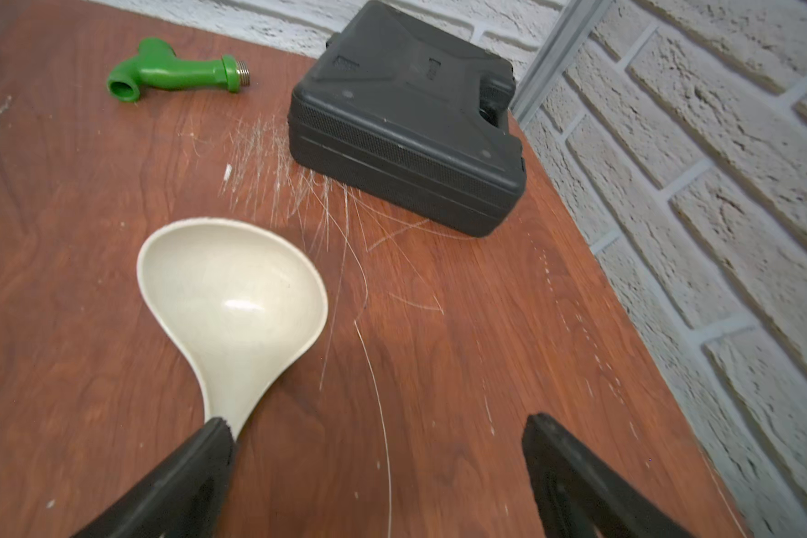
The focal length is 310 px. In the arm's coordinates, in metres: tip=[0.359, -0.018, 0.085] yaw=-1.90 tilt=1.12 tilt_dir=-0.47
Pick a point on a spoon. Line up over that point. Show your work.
Spoon: pixel (233, 289)
Spot straight below the gripper: (339, 460)
Error right in the image ≈ -0.068 m
Error up in the image ≈ 0.070 m
Image right, in the arm's axes = (cos(yaw), sin(yaw)) = (cos(-1.90), sin(-1.90)) = (-0.323, -0.946)
Image up, in the arm's axes = (-sin(yaw), cos(yaw)) = (0.946, -0.323)
Move = error right * image right + error up * image up = -0.068 * (-0.323, -0.946) + 0.070 * (0.946, -0.323) = (0.088, 0.042) m
New position = tip + move = (0.359, -0.018) + (0.088, 0.042) = (0.447, 0.024) m
Distance to move = sqrt(0.088^2 + 0.042^2) = 0.098 m
Lined up to begin with (within 0.02 m)? 0.098 >= 0.02, so no
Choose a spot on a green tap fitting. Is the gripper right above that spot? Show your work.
Green tap fitting: pixel (154, 69)
Spot straight below the gripper: (339, 460)
Error right in the image ≈ -0.175 m
Error up in the image ≈ 0.244 m
Image right, in the arm's axes = (cos(yaw), sin(yaw)) = (cos(-1.90), sin(-1.90)) = (-0.323, -0.946)
Image up, in the arm's axes = (-sin(yaw), cos(yaw)) = (0.946, -0.323)
Move = error right * image right + error up * image up = -0.175 * (-0.323, -0.946) + 0.244 * (0.946, -0.323) = (0.287, 0.087) m
New position = tip + move = (0.359, -0.018) + (0.287, 0.087) = (0.646, 0.069) m
Distance to move = sqrt(0.287^2 + 0.087^2) = 0.300 m
Lined up (within 0.02 m)? 0.300 >= 0.02, so no
